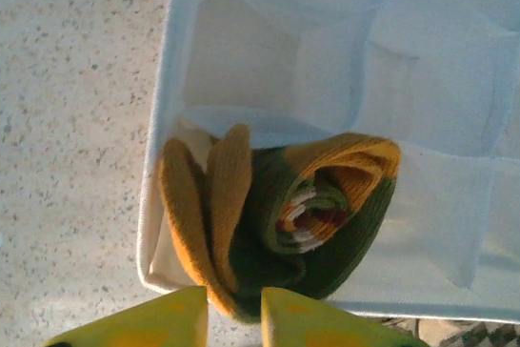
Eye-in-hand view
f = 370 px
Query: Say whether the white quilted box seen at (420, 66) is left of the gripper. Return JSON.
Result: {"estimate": false}
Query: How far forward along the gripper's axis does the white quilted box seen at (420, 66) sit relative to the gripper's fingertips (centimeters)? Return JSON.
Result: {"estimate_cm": 18.3}
